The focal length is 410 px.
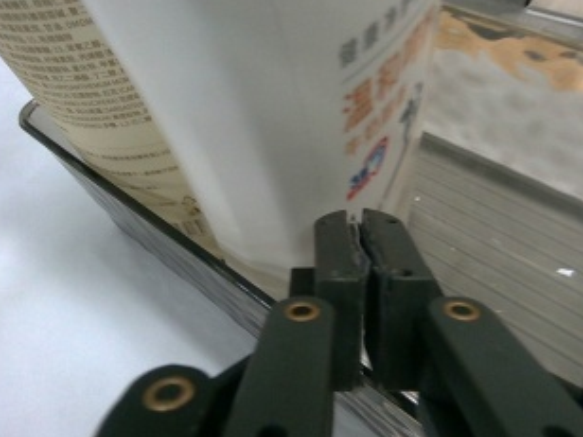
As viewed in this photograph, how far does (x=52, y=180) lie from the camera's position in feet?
0.830

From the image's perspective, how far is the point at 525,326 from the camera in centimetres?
16.8

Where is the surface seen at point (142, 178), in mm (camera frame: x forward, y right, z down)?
(144, -51, -14)

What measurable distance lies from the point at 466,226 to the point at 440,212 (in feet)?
0.047

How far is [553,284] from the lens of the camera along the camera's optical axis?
0.577 ft

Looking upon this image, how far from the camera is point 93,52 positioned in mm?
105

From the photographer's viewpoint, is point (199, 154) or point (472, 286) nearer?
point (199, 154)

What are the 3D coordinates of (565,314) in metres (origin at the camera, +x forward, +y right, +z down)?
(0.168, 0.118, 0.042)

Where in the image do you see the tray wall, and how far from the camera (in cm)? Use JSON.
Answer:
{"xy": [122, 197], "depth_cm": 13.8}

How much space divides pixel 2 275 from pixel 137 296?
0.077 m

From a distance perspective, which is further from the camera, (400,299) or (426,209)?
(426,209)

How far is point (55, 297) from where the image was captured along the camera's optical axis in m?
0.207

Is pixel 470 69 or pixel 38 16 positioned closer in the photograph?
pixel 38 16

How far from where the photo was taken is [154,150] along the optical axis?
0.134 metres

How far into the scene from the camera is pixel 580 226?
189 mm

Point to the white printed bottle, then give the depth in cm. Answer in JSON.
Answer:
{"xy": [231, 116], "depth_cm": 8.2}

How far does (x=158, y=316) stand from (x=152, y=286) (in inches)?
0.65

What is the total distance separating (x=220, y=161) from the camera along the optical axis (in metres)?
0.091

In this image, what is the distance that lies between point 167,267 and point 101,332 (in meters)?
0.041
